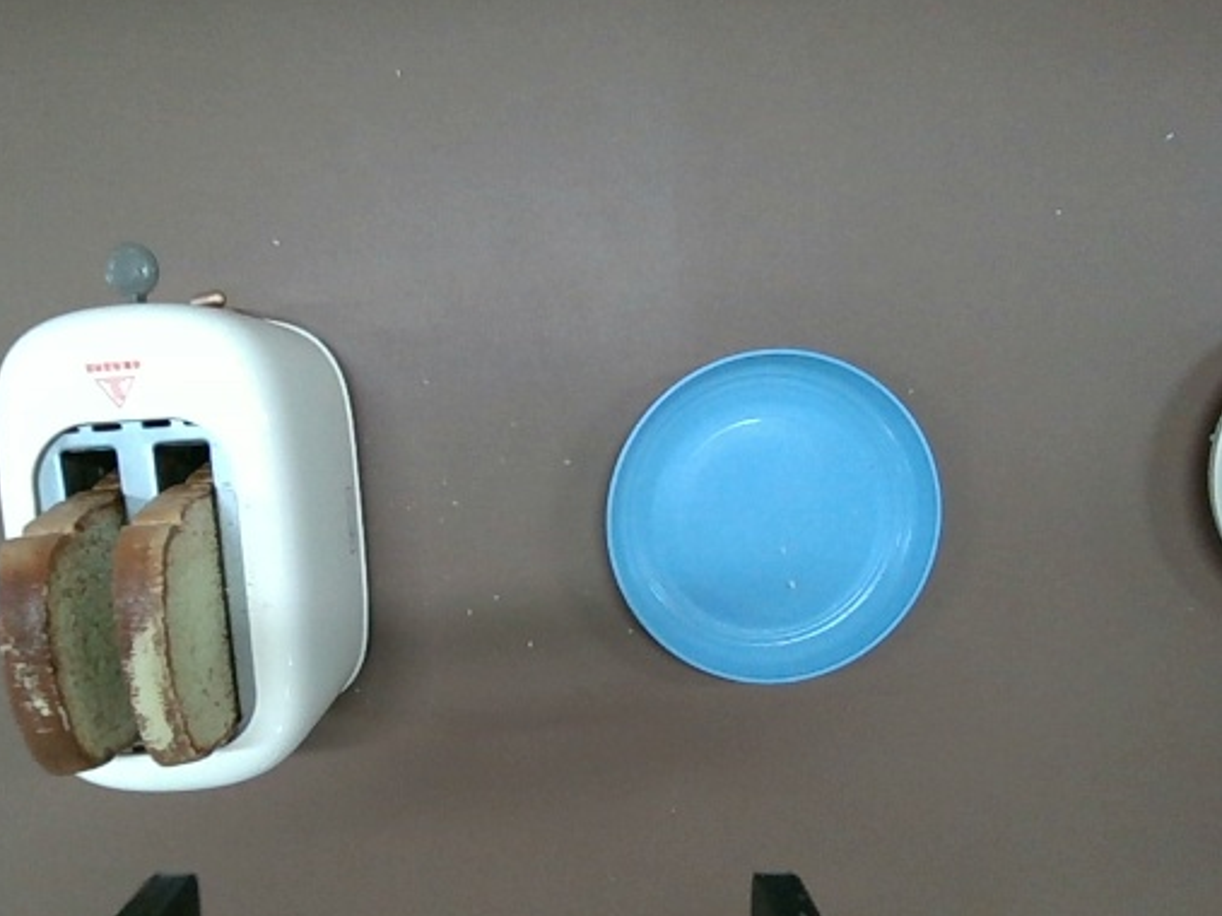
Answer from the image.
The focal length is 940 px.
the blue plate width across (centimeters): 19.7
